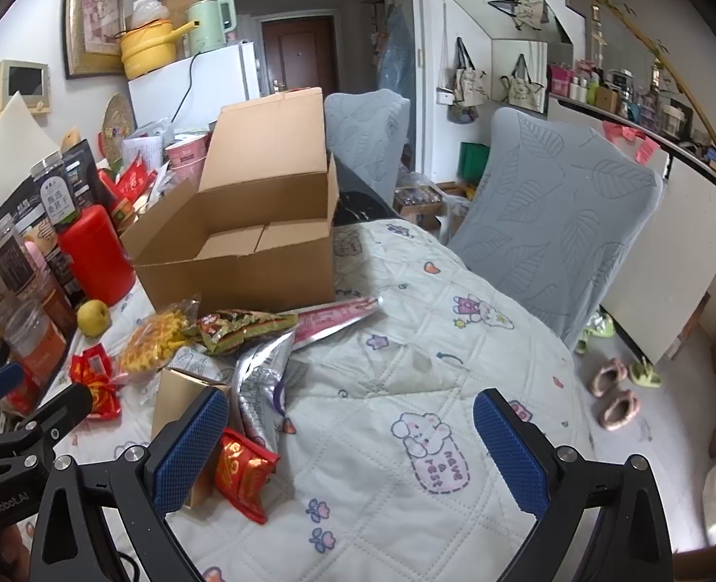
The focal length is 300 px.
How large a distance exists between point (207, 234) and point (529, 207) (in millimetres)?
648

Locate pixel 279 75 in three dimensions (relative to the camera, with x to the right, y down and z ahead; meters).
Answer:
(-0.957, -2.715, 2.952)

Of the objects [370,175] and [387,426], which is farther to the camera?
[370,175]

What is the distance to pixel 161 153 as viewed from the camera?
1.772 ft

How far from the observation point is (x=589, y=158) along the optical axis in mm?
427

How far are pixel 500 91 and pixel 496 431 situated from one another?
8.256ft

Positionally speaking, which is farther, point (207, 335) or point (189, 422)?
point (207, 335)

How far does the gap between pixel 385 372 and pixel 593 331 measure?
1.40 m

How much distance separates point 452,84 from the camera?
161.2 cm

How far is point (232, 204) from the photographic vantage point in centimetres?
46.9

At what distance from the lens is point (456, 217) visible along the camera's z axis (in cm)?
161.0

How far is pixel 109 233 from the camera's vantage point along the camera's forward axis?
1.111ft

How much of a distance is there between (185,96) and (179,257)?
0.85m

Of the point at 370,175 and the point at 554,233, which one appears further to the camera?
the point at 370,175

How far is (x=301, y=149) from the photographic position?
18.54 inches

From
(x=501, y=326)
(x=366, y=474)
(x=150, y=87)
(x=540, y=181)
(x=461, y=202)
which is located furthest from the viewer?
(x=461, y=202)

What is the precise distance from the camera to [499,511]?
0.496 feet

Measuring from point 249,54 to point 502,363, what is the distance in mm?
1209

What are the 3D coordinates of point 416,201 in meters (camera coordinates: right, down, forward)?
(0.354, -0.539, 1.721)

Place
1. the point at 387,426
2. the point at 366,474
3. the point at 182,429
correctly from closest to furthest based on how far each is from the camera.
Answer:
1. the point at 182,429
2. the point at 366,474
3. the point at 387,426

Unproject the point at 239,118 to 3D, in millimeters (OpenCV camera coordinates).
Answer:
(-240, -357, 504)

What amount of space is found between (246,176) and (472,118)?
6.555ft

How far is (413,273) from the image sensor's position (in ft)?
1.23
